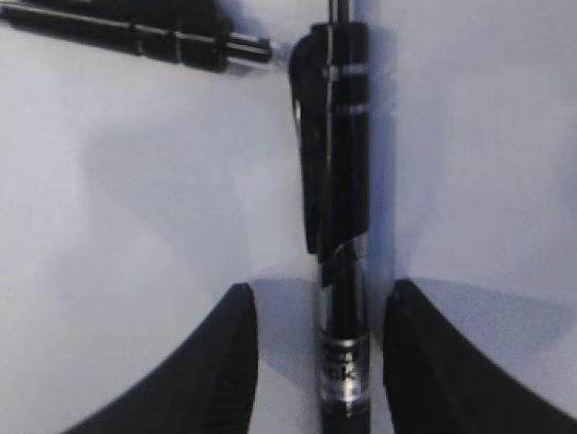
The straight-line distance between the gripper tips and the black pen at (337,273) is 1.2 centimeters.
